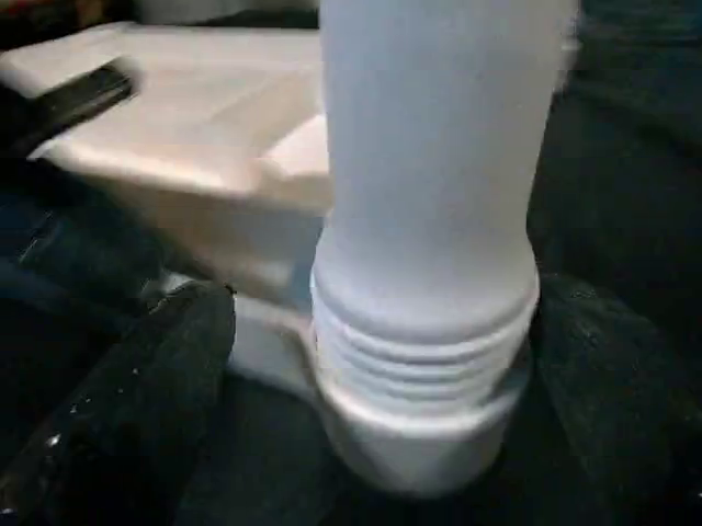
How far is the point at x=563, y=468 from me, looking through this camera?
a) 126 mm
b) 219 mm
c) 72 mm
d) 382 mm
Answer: a)
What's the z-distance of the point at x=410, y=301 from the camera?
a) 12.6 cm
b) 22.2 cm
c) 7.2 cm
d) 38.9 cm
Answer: c)
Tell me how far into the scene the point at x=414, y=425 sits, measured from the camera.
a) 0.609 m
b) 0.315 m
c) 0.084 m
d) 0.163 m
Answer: c)
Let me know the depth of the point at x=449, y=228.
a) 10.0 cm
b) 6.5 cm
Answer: b)
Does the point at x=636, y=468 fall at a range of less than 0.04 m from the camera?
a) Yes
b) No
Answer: b)
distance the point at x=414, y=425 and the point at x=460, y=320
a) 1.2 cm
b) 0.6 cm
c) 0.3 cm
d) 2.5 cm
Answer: d)
